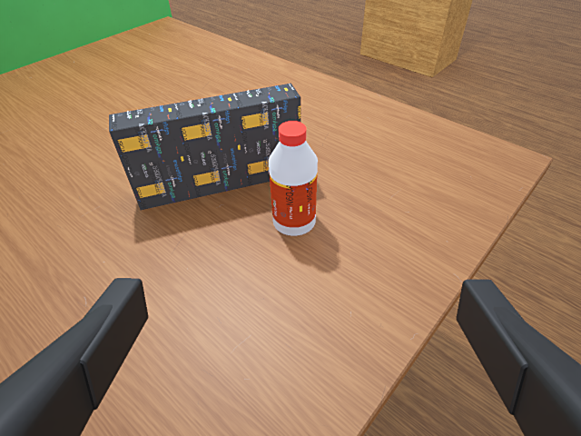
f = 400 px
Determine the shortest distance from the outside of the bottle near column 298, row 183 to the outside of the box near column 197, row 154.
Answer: 6 centimetres.
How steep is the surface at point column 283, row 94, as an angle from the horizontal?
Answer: 1 deg.
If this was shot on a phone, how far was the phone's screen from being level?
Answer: 45 deg.
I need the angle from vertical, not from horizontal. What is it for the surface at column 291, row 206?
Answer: 0 deg.
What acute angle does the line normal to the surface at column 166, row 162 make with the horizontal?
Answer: 0 deg.
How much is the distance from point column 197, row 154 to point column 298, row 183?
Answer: 15 centimetres.
